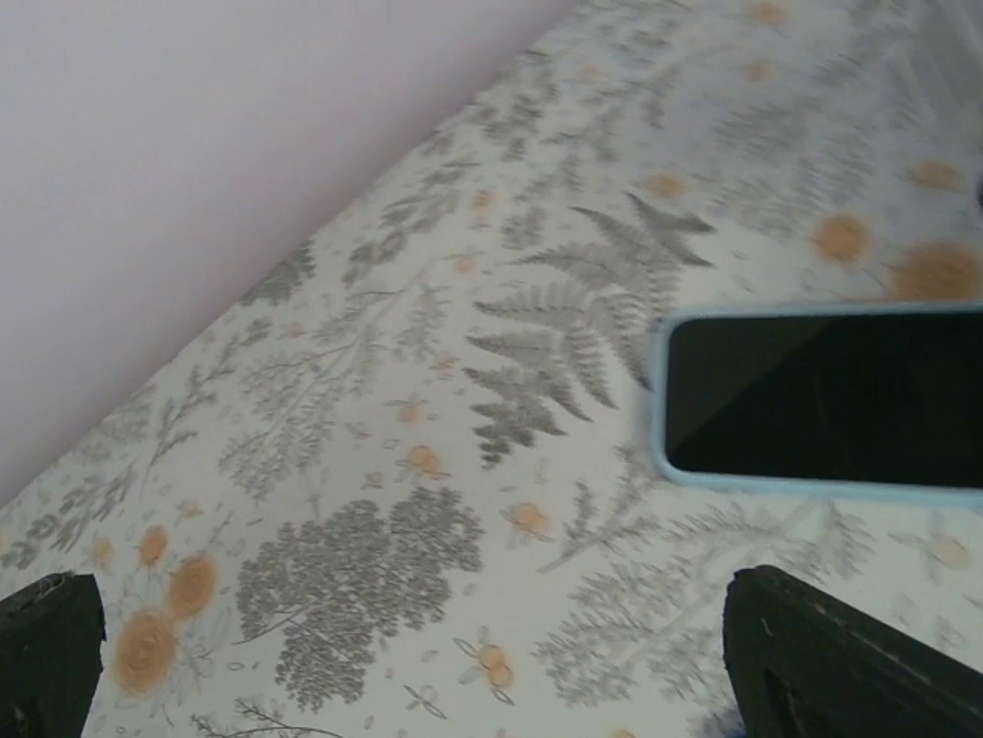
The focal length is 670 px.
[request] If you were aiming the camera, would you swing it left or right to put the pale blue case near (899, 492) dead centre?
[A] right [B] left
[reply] A
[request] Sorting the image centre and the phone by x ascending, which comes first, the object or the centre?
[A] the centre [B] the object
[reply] A
